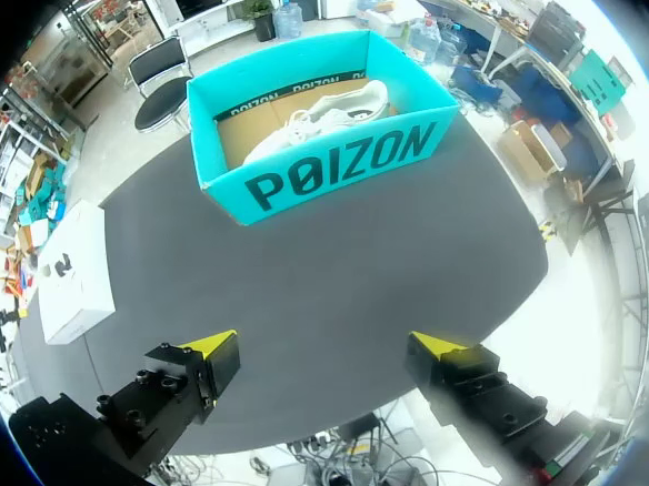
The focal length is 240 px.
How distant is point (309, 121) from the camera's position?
33.5cm

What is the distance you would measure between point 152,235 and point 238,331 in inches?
11.26

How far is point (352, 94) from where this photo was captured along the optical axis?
37.0cm

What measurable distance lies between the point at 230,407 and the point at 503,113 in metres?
2.56

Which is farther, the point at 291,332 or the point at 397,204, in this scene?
the point at 397,204

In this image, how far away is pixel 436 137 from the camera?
355 mm

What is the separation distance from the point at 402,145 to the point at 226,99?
0.38 metres

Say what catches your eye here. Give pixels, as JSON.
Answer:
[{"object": "white shoebox", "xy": [72, 275]}]

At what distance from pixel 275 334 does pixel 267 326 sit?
1.8 cm

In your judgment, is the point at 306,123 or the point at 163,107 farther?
the point at 163,107

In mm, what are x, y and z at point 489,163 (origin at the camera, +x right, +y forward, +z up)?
(388, 431, 192)

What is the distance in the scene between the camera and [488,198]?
1.347 ft

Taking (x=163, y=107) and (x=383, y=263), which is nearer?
(x=383, y=263)

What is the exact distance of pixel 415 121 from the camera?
0.29 metres

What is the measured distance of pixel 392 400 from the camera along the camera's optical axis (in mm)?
327

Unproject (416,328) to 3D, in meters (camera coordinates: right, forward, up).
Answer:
(0.155, 0.357, -0.145)

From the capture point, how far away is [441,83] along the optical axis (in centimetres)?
146.8

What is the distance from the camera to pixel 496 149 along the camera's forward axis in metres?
1.31
